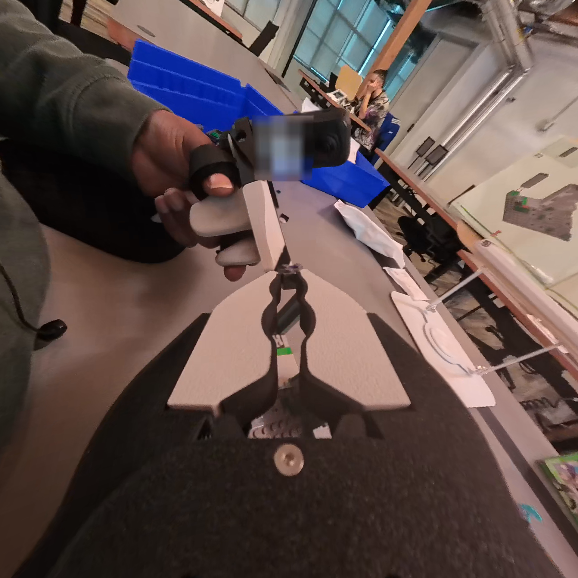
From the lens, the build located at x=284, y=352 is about 25.6 cm away.
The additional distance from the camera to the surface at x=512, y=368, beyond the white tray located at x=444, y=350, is 207.8 cm.
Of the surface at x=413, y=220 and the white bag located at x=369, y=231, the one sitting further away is the surface at x=413, y=220.
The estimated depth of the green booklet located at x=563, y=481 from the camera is 36.1 cm.
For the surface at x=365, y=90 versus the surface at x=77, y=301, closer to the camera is the surface at x=77, y=301.
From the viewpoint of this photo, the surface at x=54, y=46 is 19.3 cm away.
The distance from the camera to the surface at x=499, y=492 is 4.8 cm.
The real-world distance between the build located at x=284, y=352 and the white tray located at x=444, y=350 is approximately 34.1 cm.
